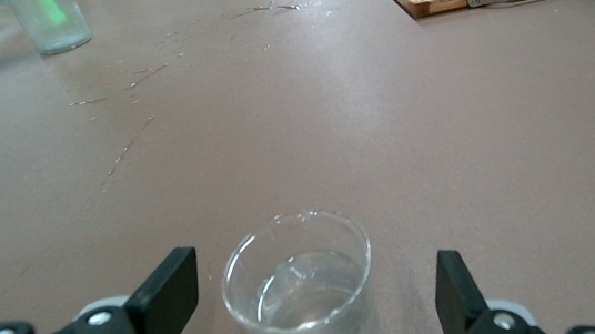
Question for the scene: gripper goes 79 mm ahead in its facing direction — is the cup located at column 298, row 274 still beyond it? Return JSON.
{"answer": false}
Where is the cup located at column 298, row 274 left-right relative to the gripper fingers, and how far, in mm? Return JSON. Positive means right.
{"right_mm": -12}
